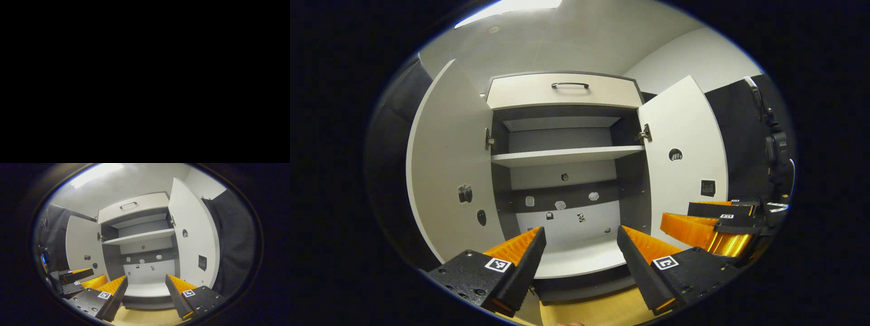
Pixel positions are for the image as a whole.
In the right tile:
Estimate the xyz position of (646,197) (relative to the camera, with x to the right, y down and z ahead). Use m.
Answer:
(0.227, 0.126, 0.449)

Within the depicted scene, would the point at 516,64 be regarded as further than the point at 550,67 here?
No

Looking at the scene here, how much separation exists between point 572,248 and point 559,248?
2.22 inches

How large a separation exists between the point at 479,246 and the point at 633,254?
0.263m

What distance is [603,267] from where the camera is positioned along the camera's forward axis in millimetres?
376

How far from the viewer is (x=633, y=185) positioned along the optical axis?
1.769ft

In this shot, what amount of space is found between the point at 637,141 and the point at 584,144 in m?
0.259

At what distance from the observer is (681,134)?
0.282 meters

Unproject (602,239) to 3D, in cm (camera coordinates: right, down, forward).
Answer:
(10.6, 40.7, 61.2)

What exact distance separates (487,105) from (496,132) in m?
0.114

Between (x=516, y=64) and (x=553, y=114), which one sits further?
(x=516, y=64)

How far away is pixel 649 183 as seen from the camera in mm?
427

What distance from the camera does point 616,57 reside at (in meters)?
1.165

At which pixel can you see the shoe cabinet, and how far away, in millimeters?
[563, 90], 368 millimeters

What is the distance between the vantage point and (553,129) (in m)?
0.637

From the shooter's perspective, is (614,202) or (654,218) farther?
(614,202)

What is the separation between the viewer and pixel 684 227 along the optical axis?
103 mm

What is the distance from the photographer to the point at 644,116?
403 millimetres
